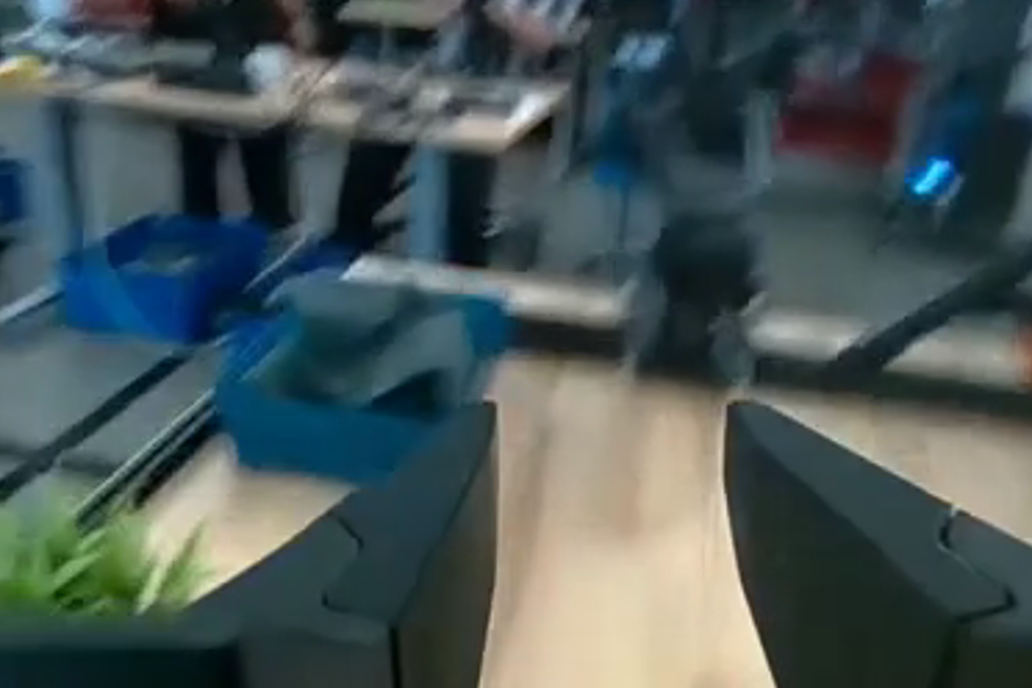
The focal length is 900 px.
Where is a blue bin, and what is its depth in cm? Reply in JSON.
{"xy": [123, 298], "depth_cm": 265.3}
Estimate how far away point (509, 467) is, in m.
0.709
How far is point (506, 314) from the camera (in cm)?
86.6
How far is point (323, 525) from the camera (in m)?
0.075
